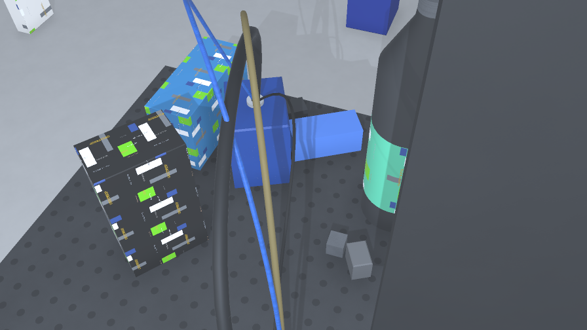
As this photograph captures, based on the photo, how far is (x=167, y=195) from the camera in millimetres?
593

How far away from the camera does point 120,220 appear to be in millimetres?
577

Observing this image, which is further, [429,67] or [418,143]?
[418,143]

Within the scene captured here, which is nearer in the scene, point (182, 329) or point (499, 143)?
point (499, 143)

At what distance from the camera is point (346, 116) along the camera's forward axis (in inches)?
30.46

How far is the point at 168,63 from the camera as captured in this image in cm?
191.8

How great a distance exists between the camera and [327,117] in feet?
2.538

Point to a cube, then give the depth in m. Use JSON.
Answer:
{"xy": [336, 243], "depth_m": 0.659}

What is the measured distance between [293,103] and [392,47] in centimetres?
29.5

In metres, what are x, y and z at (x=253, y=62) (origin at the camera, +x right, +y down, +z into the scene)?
(-0.030, -0.078, 0.417)

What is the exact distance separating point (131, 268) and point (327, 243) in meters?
0.239

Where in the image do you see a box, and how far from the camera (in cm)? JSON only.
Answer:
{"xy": [145, 190], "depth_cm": 56.9}

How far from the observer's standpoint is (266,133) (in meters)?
0.670

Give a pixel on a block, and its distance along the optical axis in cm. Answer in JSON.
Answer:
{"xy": [358, 260], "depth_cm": 63.2}

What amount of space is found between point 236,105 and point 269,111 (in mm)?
279

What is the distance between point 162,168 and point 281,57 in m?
1.422

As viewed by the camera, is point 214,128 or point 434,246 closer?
point 434,246

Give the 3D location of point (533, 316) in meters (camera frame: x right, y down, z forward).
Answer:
(0.158, 0.100, 0.362)

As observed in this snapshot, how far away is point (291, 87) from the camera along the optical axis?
5.991ft

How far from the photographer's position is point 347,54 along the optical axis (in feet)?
6.350
